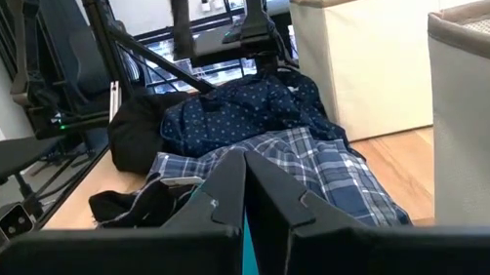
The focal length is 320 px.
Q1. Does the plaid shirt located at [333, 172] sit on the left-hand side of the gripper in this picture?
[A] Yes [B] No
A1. B

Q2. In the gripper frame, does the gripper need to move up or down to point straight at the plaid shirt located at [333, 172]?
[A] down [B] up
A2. A

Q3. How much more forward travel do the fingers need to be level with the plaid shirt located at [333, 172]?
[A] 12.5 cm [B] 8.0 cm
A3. A

